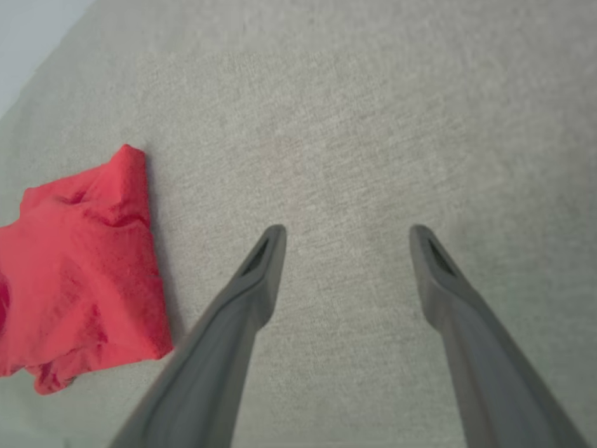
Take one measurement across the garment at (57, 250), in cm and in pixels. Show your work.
True size: about 17.1 cm
Opposite edges: (48, 183), (76, 375)
Size in pixels = sqrt((76 - 48)^2 + (375 - 183)^2) = 194 px
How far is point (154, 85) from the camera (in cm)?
23.9
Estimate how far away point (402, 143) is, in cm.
15.1
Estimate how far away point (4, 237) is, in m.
0.26
